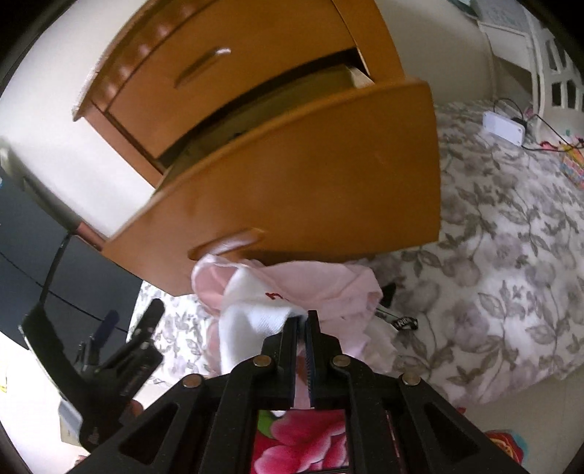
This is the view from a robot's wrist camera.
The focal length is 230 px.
In camera coordinates, point (379, 143) has a depth of 0.114 m.
The real-world distance between point (358, 299) and the red blanket near (300, 438) is approximately 0.114 m.
The depth of point (358, 299) is 0.166 m.
Along the camera's viewing axis, point (214, 350) is 0.187 m out.
Along the camera's viewing axis, point (319, 166) is 0.131 m out.
Seen from the camera, the red blanket near (300, 438) lies at a depth of 0.105 m.
Between point (255, 104) and point (113, 301), the one that comes first in depth is point (255, 104).
